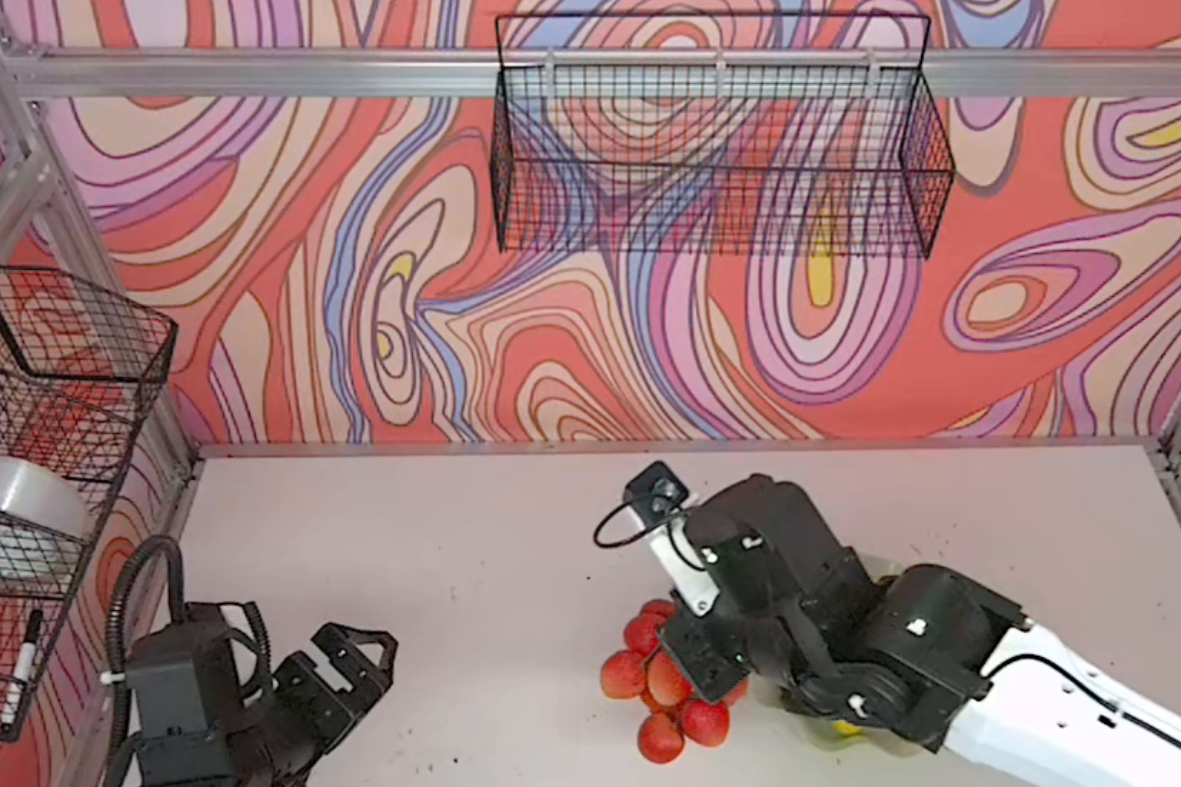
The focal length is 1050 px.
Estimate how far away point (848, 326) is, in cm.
117.2
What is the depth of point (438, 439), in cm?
126.6
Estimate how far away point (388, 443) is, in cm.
126.6
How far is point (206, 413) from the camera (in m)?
1.24
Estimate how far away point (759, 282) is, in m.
1.12
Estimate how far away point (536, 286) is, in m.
1.12
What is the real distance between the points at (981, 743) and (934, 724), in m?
0.02
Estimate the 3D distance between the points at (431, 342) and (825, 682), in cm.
78.0
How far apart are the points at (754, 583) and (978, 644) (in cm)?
11.6
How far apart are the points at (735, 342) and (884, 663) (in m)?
0.73
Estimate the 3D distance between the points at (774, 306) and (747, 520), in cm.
66.8
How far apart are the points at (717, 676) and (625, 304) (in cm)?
58.7
